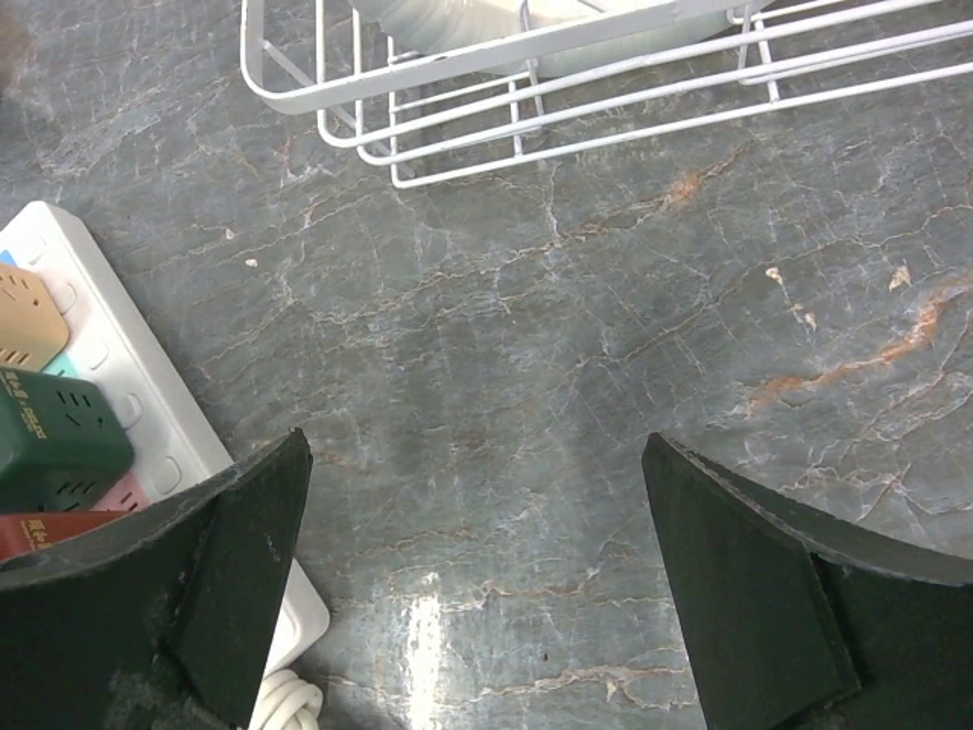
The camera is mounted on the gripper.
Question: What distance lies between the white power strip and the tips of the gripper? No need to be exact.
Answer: 249 millimetres

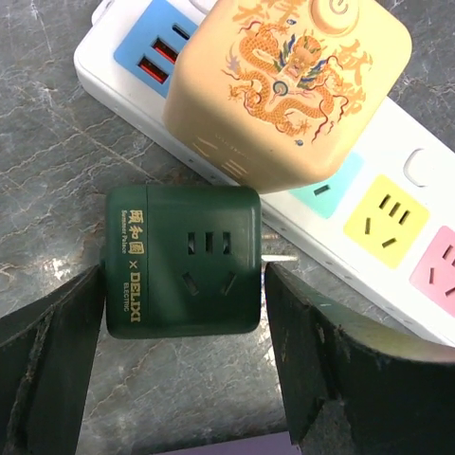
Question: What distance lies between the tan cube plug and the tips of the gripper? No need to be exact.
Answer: 80 millimetres

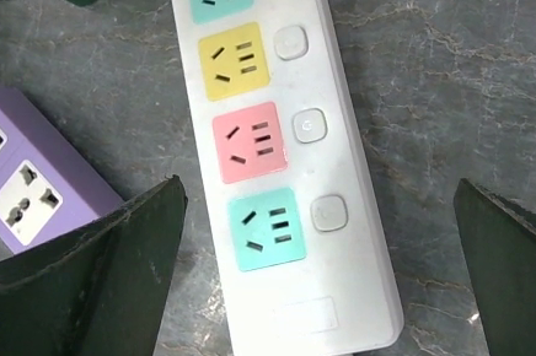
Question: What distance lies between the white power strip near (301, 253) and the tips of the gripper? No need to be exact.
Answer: 79 millimetres

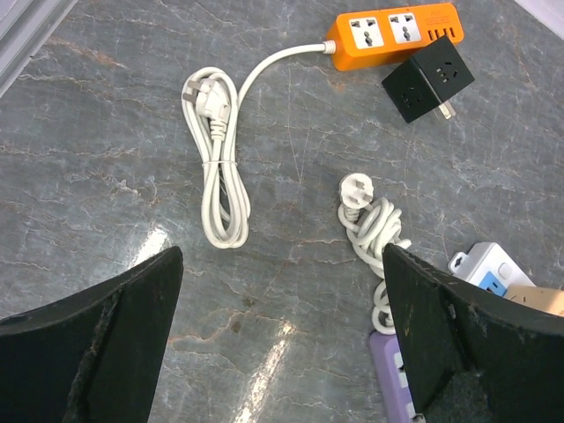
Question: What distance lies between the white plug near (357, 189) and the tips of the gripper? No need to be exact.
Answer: 222 millimetres

